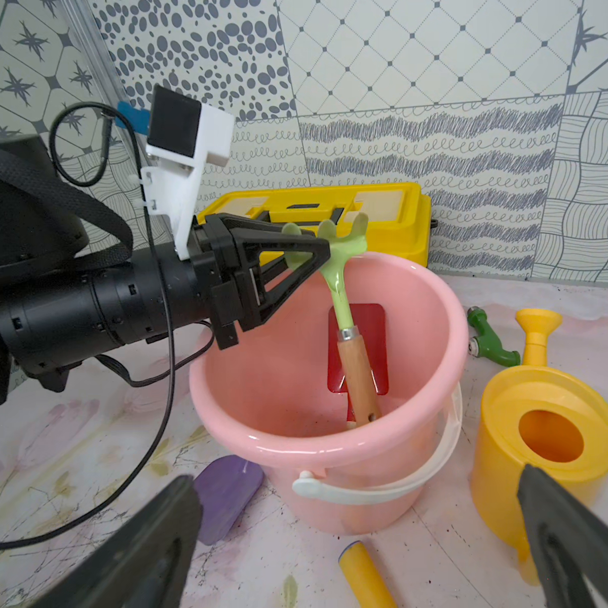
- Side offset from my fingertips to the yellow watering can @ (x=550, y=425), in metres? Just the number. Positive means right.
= +0.151
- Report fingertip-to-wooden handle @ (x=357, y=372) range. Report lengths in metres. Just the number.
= 0.206
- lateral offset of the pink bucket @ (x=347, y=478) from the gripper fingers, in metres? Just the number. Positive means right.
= -0.006
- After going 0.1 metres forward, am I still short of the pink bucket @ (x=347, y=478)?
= no
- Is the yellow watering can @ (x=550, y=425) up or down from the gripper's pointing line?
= down
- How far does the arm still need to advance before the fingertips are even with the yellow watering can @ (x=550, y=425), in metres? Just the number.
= 0.134
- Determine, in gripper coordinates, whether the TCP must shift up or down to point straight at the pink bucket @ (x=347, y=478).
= down
